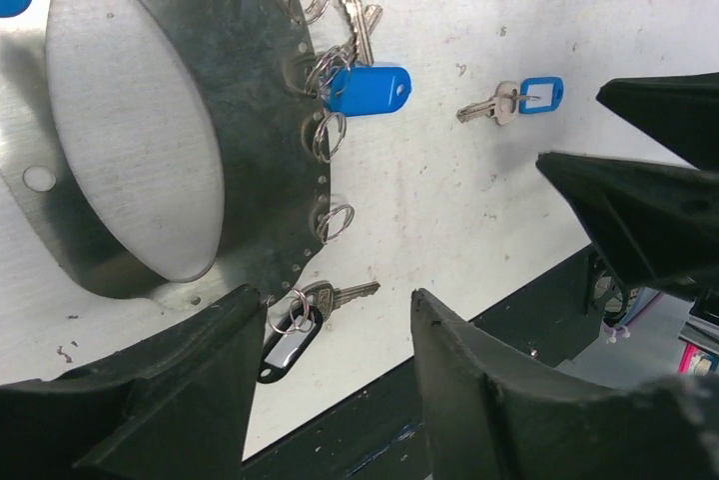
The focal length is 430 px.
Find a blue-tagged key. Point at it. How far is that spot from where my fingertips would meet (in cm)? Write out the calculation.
Where the fingertips would meet: at (334, 294), depth ≈ 14.9 cm
Blue-tagged key: at (370, 89), depth ≈ 20.1 cm
Ahead = object depth − fingertip depth = 20.1 − 14.9 = 5.2 cm
Right of the fingertips ≈ 1.5 cm
Down from the fingertips ≈ -8.9 cm
Distance = √(ahead² + right² + down²) = √(5.2² + 1.5² + (-8.9)²) = 10.4 cm
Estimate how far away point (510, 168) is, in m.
0.290
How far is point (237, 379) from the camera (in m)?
0.111
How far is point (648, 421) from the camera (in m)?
0.033
